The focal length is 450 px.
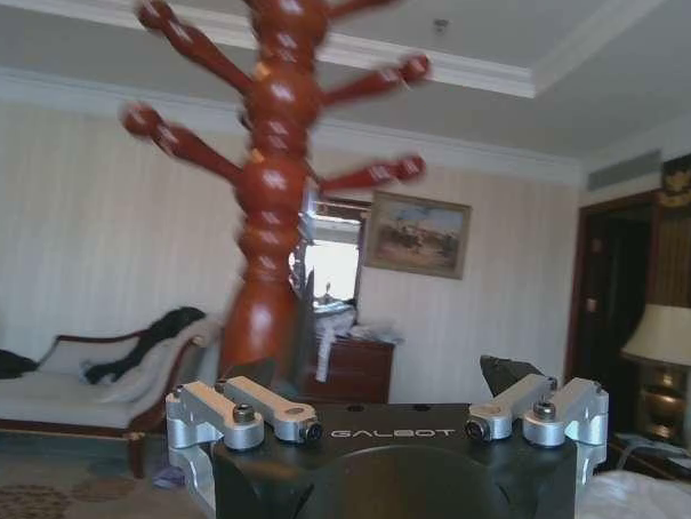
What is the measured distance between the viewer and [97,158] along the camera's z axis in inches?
133.81

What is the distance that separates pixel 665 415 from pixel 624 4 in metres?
2.066

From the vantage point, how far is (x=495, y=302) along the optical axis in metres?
3.695

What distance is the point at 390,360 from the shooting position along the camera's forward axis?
10.123 feet

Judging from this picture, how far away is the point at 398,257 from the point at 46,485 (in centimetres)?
264.9

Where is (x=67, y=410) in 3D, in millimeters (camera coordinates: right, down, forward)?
(-1585, 866, 2581)

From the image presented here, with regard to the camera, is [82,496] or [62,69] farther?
[62,69]

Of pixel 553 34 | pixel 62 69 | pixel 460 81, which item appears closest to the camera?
pixel 553 34

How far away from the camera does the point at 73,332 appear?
10.900ft

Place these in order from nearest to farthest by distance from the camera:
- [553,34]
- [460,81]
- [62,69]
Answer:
1. [553,34]
2. [460,81]
3. [62,69]

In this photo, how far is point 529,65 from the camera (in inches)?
102.97

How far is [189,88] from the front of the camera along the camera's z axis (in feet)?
10.609

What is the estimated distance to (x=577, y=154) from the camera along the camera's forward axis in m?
3.691

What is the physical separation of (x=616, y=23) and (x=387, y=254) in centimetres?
210.2

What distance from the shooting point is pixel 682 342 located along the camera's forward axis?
2.294 m

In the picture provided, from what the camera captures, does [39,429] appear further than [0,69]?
No

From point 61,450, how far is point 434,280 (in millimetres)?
2831

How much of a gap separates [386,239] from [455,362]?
1148 mm

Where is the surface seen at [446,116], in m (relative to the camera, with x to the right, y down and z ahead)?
(0.721, -1.027, 3.211)

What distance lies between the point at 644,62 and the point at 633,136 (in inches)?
43.48

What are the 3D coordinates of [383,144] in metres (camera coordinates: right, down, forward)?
(0.307, -0.928, 3.641)

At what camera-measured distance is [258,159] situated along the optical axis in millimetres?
458

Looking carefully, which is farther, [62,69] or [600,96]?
[62,69]
